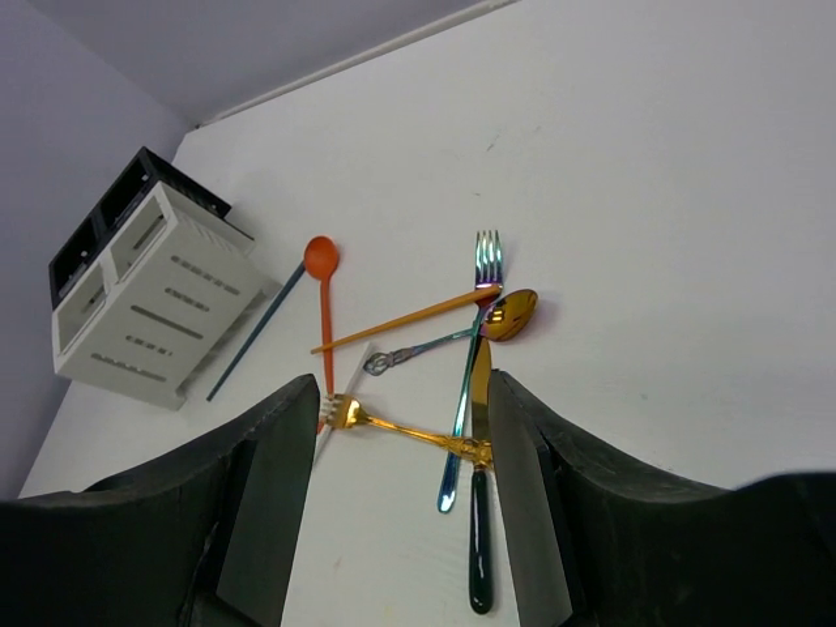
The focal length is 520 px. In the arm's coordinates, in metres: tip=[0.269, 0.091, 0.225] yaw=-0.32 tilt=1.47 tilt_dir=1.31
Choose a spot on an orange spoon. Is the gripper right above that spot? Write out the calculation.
Orange spoon: pixel (320, 254)
Spot straight below the gripper: (608, 513)
Error right in the picture ≈ -0.216 m
Error up in the picture ≈ 0.268 m
Picture right, in the arm's axes = (cos(yaw), sin(yaw)) = (cos(-0.32), sin(-0.32)) = (0.949, -0.315)
Picture up, in the arm's axes = (-sin(yaw), cos(yaw)) = (0.315, 0.949)
Move = error right × picture right + error up × picture up = -0.216 × (0.949, -0.315) + 0.268 × (0.315, 0.949) = (-0.121, 0.322) m
Goal = tip + move = (0.269, 0.091) + (-0.121, 0.322) = (0.148, 0.413) m
Length of the move = √((-0.121)² + 0.322²) = 0.344 m
Lined up (within 0.02 m)? 0.344 ≥ 0.02, so no
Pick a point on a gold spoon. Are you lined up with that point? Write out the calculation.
Gold spoon: pixel (510, 314)
Spot straight below the gripper: (608, 513)
Error right in the picture ≈ -0.033 m
Error up in the picture ≈ 0.134 m
Picture right, in the arm's axes = (cos(yaw), sin(yaw)) = (cos(-0.32), sin(-0.32)) = (0.949, -0.315)
Picture up, in the arm's axes = (-sin(yaw), cos(yaw)) = (0.315, 0.949)
Move = error right × picture right + error up × picture up = -0.033 × (0.949, -0.315) + 0.134 × (0.315, 0.949) = (0.011, 0.138) m
Goal = tip + move = (0.269, 0.091) + (0.011, 0.138) = (0.280, 0.229) m
Length of the move = √(0.011² + 0.138²) = 0.138 m
Lined up (within 0.02 m)? 0.138 ≥ 0.02, so no
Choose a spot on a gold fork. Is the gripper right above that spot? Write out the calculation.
Gold fork: pixel (346, 412)
Spot straight below the gripper: (608, 513)
Error right in the picture ≈ -0.177 m
Error up in the picture ≈ 0.096 m
Picture right, in the arm's axes = (cos(yaw), sin(yaw)) = (cos(-0.32), sin(-0.32)) = (0.949, -0.315)
Picture up, in the arm's axes = (-sin(yaw), cos(yaw)) = (0.315, 0.949)
Move = error right × picture right + error up × picture up = -0.177 × (0.949, -0.315) + 0.096 × (0.315, 0.949) = (-0.138, 0.147) m
Goal = tip + move = (0.269, 0.091) + (-0.138, 0.147) = (0.131, 0.238) m
Length of the move = √((-0.138)² + 0.147²) = 0.202 m
Lined up (within 0.02 m)? 0.202 ≥ 0.02, so no
